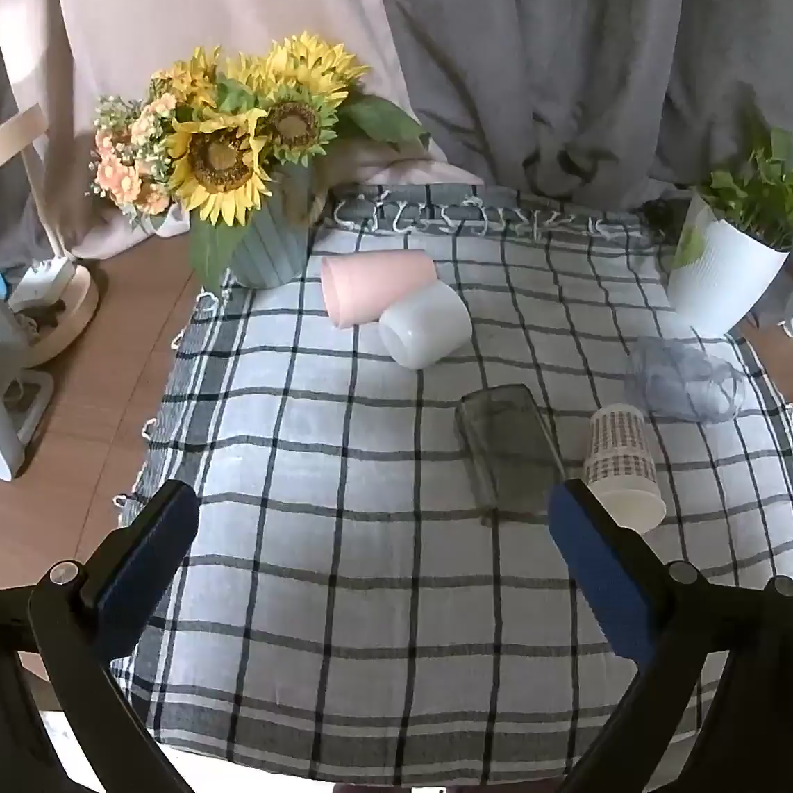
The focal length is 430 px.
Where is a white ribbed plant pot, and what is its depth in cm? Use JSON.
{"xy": [726, 271], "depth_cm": 34.6}
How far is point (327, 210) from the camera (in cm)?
54.8
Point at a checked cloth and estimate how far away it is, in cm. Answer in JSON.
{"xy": [344, 625], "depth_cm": 26.0}
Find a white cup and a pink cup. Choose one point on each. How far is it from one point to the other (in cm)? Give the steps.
White cup: at (426, 324), depth ≈ 36.7 cm
Pink cup: at (364, 283), depth ≈ 39.6 cm
Offset in the image plane ≈ 6.8 cm
Depth offset = 39.6 − 36.7 = 2.9 cm
Straight-line distance = √(offset in the image plane² + depth offset²) = √(6.8² + 2.9²) = 7.4 cm
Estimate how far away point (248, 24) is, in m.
0.369
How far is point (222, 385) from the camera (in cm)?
39.8
